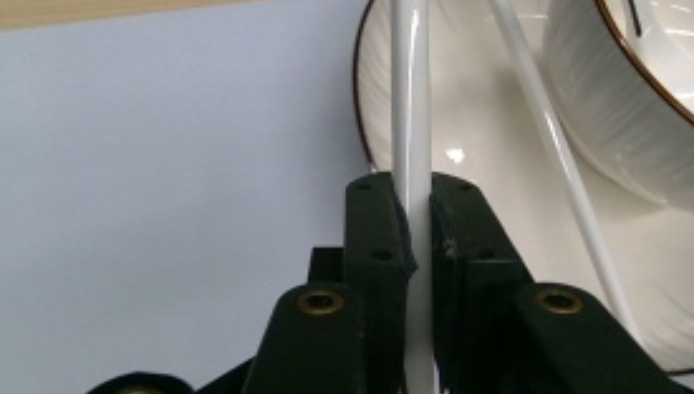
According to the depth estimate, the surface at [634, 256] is 19.5cm from the camera.
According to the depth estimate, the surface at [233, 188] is 18.4cm from the camera.
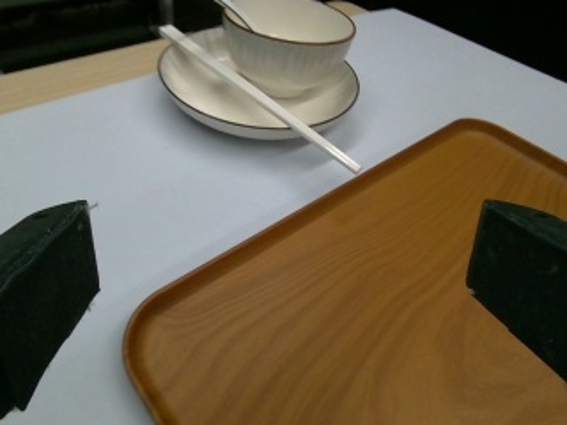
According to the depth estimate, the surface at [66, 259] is 7.4cm from the camera.
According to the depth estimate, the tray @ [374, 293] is 23.7cm from the camera.
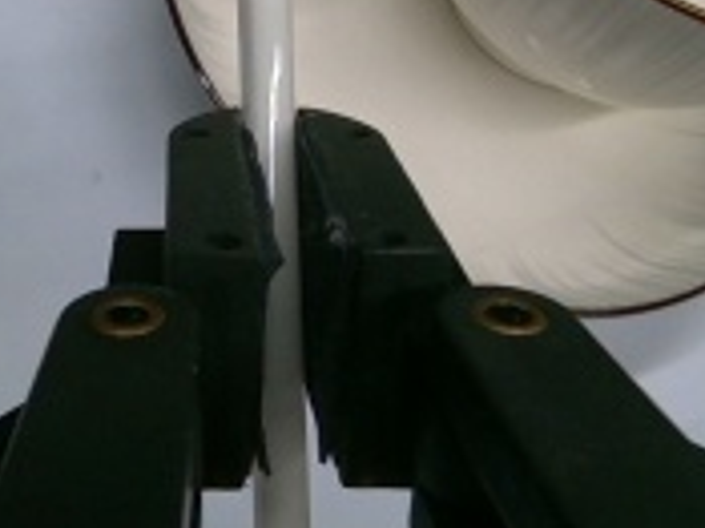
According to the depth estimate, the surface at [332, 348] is 8.7cm from the camera.
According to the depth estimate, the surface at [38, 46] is 20.2cm from the camera.
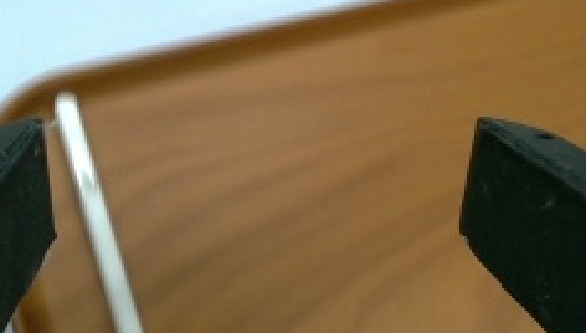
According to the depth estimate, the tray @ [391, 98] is 21.2cm from the camera.
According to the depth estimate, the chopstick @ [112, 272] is 15.4cm from the camera.
